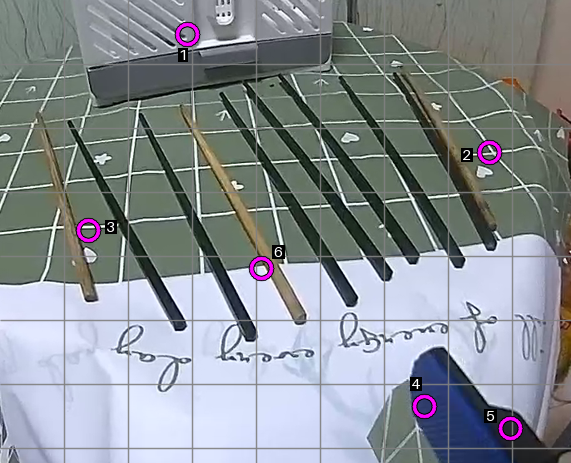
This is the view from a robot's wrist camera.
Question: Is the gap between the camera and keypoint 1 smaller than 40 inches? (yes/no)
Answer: Yes

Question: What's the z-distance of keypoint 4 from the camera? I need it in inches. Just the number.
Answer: 4.3

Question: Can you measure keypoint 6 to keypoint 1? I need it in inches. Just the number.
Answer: 9.5

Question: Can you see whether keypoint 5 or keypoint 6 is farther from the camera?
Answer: keypoint 6

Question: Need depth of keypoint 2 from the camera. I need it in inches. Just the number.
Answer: 15.6

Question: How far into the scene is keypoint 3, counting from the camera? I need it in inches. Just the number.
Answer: 12.3

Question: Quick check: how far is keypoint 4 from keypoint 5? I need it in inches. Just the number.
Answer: 1.2

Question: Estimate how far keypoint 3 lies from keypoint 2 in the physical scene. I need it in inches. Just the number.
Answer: 12.4

